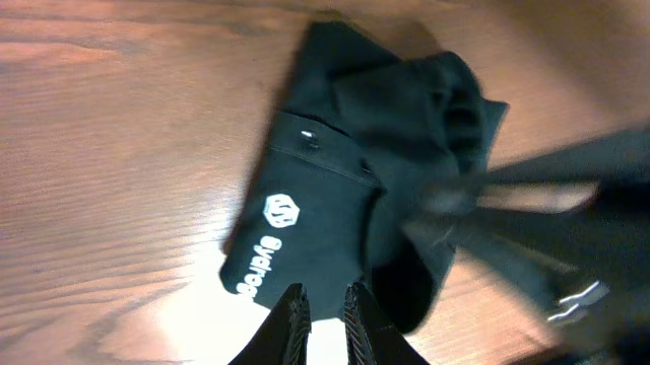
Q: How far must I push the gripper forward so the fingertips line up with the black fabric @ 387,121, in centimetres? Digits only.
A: 15.9
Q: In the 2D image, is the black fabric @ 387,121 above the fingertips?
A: yes
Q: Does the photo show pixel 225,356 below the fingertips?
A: yes
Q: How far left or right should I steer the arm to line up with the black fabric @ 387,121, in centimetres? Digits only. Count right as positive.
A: 4.3
